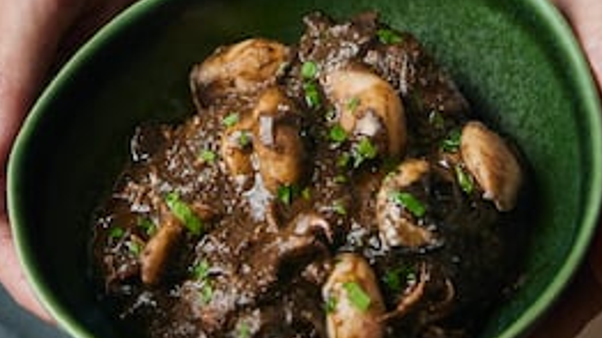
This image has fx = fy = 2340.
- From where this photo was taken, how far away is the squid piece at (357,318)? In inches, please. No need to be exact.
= 26
